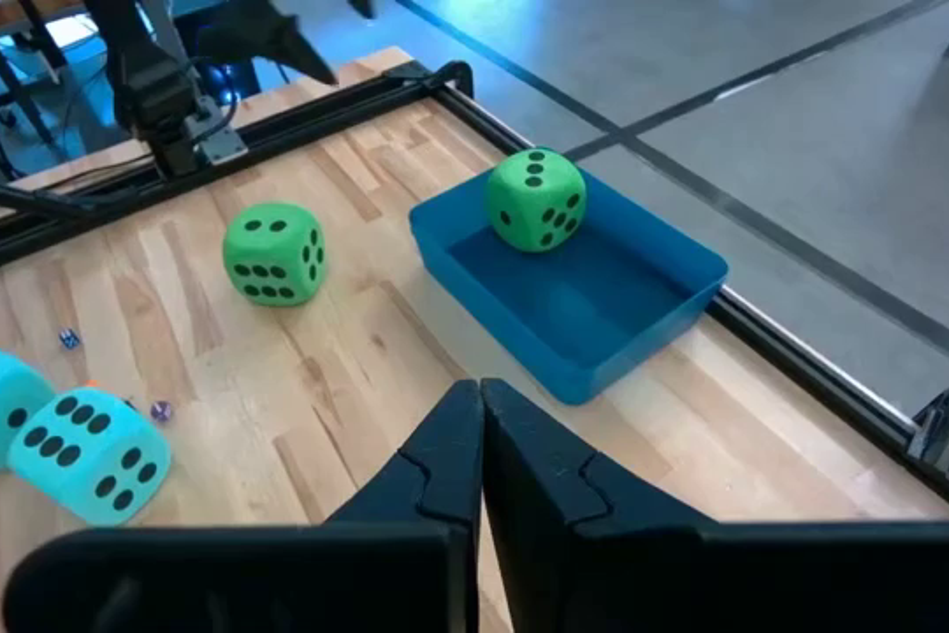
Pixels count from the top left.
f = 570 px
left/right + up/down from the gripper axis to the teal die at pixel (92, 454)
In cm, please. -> Left by 25.8 centimeters, down by 18.5 centimeters
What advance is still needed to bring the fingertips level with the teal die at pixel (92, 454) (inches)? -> Around 9.9 inches
